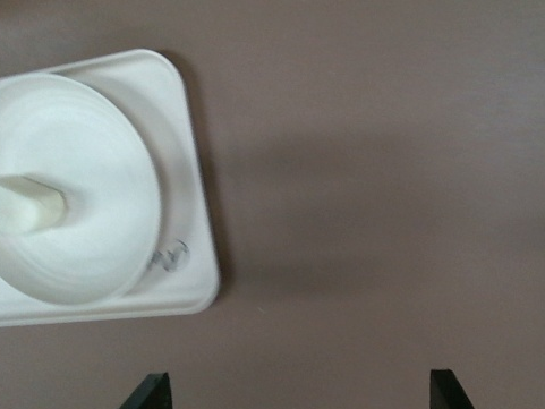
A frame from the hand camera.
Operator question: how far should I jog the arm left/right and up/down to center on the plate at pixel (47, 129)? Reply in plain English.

Shift it 237 mm to the left and 113 mm up.

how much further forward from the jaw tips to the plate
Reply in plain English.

237 mm.

